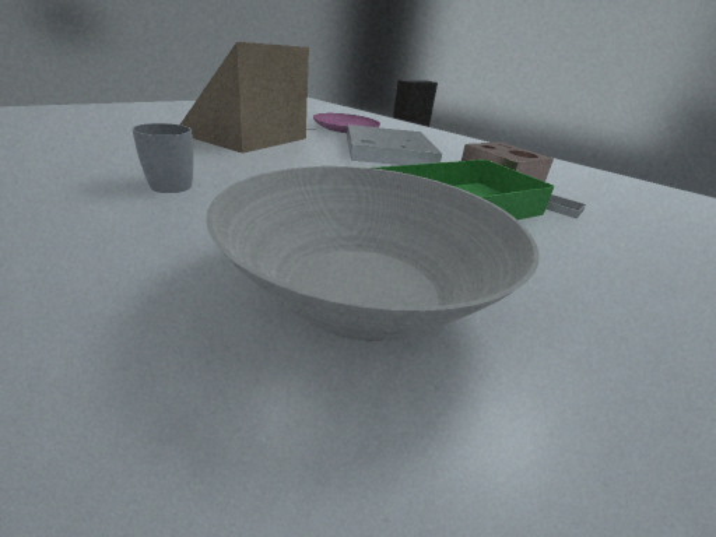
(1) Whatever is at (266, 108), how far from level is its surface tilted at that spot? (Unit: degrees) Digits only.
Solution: 90
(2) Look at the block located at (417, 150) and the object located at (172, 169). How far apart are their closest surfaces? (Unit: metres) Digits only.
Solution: 0.236
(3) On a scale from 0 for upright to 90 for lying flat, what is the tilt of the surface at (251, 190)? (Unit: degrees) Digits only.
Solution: 31
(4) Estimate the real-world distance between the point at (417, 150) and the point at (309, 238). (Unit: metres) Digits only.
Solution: 0.338
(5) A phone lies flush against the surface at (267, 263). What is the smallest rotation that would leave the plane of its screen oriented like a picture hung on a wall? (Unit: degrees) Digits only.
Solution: 41
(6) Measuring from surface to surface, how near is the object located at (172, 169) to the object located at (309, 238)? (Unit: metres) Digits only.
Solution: 0.140
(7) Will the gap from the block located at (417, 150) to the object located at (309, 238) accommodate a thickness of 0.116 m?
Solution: Yes.
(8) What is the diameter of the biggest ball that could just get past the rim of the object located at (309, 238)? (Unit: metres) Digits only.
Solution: 0.196
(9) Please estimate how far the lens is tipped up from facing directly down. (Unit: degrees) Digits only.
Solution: 59
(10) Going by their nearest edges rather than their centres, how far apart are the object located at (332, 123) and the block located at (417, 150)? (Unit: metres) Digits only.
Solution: 0.013
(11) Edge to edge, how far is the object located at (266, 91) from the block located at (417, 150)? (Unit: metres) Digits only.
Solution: 0.073
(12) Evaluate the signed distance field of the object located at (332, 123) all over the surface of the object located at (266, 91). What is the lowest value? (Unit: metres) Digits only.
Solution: 0.076
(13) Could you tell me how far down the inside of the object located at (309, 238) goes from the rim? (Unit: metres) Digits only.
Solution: 0.057
